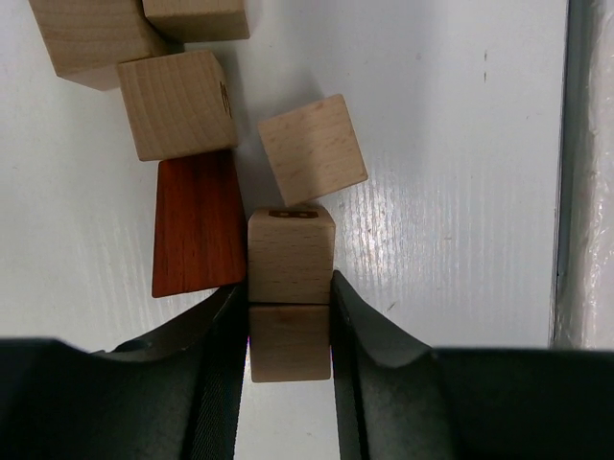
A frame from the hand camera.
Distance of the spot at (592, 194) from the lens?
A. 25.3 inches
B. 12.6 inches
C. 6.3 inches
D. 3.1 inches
C. 6.3 inches
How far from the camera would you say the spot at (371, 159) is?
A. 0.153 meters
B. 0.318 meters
A. 0.153 meters
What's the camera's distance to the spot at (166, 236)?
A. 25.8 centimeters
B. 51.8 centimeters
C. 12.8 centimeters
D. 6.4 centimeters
C. 12.8 centimeters
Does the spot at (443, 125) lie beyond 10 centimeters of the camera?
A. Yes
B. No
A. Yes
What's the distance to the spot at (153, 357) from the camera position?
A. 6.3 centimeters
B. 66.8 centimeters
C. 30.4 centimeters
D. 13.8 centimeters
A. 6.3 centimeters
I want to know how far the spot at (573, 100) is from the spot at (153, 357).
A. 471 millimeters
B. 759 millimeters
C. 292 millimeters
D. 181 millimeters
D. 181 millimeters
